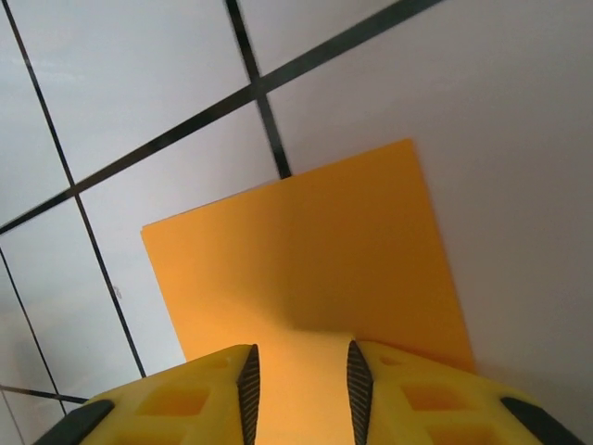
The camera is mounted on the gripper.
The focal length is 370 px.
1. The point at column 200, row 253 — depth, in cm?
11.5 cm
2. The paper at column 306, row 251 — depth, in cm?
9.4 cm
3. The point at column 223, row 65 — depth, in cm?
9.3 cm
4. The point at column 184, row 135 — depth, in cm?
10.6 cm
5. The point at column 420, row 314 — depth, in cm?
8.2 cm
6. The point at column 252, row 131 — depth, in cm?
9.3 cm
